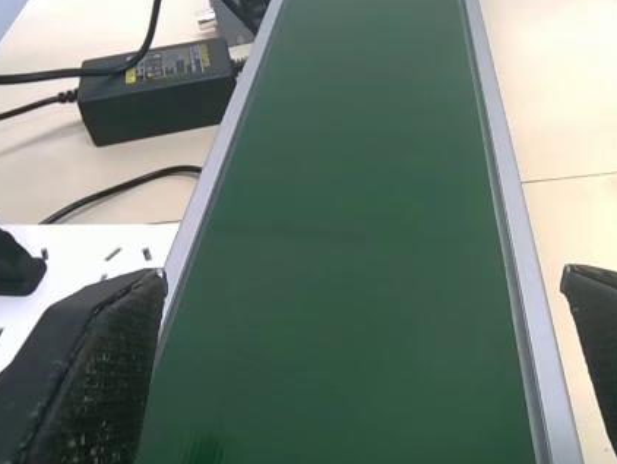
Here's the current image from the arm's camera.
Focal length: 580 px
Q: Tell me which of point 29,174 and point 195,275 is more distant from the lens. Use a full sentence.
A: Of the pair point 29,174 and point 195,275, the one farther out is point 29,174.
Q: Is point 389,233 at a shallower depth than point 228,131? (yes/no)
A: yes
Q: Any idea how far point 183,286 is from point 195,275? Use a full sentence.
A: Taking depth into account, point 183,286 and point 195,275 are 4 mm apart.
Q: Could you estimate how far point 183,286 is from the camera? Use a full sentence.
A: From the lens, point 183,286 is about 150 mm away.
